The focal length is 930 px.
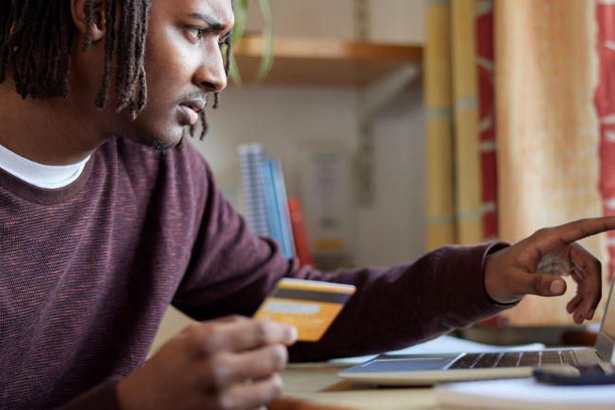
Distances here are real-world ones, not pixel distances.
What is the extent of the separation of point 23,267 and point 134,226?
19 centimetres

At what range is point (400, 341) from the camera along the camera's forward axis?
3.73ft

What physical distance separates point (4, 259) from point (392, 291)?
0.45 m

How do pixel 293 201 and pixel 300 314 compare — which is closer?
pixel 300 314

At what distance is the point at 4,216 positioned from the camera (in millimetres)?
1013

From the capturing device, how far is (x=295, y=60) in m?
1.87

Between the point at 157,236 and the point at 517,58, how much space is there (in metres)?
0.66

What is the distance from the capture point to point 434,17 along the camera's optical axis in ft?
5.69

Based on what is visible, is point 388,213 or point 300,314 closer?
point 300,314

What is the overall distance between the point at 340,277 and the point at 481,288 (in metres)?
0.22

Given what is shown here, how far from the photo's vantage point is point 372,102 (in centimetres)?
213

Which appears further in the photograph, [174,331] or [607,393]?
[174,331]

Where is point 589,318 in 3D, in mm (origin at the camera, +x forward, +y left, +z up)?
(1010, -309, -124)

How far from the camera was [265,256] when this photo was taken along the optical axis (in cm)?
128

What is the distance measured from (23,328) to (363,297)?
0.40 metres

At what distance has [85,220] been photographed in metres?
1.10

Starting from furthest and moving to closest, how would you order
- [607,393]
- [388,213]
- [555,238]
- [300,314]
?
[388,213] → [555,238] → [300,314] → [607,393]

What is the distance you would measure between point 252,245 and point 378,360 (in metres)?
0.36

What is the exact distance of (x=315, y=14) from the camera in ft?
7.03

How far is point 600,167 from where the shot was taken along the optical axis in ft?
4.58

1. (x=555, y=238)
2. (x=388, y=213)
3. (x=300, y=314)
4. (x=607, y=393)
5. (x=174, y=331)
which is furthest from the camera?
(x=388, y=213)

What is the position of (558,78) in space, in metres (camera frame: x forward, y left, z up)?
(1.45, -0.40, 0.20)

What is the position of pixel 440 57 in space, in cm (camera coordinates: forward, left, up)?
(173, -25, 28)
